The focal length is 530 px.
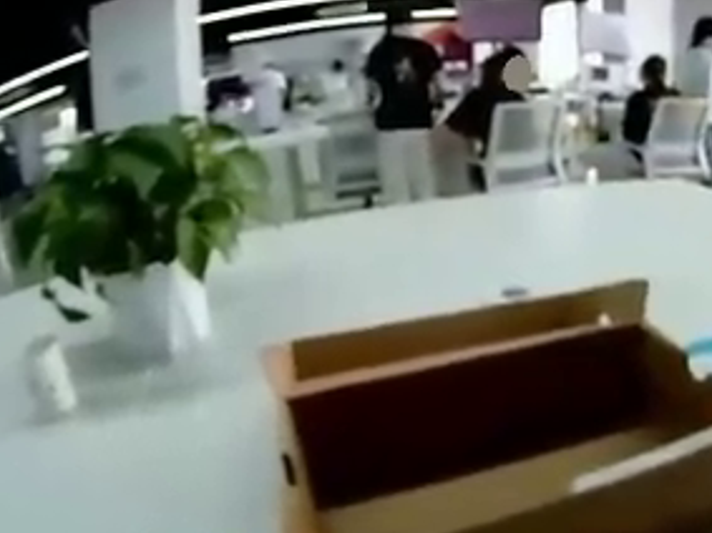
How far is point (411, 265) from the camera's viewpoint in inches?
33.34

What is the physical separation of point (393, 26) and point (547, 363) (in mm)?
2931

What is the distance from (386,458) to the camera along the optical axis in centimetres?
38.2

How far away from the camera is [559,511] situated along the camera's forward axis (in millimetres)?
232

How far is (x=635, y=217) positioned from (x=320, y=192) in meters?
2.919

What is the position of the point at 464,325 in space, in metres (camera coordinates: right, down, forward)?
(0.109, 0.059, 0.528)

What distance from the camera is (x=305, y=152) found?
3715 mm

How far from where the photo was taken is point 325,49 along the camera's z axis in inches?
267.39

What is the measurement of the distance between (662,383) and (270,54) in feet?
23.776

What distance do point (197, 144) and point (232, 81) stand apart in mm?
6599

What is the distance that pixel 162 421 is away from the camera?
0.541 meters

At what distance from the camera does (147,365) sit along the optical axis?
2.206ft

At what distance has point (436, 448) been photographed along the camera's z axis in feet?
1.260

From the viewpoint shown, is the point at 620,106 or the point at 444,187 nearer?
the point at 444,187

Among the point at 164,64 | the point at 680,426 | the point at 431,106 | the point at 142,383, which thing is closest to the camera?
the point at 680,426

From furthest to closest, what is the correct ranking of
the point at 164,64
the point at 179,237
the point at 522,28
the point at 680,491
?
1. the point at 164,64
2. the point at 522,28
3. the point at 179,237
4. the point at 680,491

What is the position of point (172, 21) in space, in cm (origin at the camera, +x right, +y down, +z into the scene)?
(-220.7, -260.6, 517.1)

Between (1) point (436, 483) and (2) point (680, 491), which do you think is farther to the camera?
(1) point (436, 483)

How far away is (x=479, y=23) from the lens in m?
3.286

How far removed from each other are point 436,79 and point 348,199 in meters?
0.956

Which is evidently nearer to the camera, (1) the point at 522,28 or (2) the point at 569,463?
(2) the point at 569,463

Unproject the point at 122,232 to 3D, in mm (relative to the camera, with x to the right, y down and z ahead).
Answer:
(-278, -44, 580)

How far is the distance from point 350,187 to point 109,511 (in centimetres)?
311.0
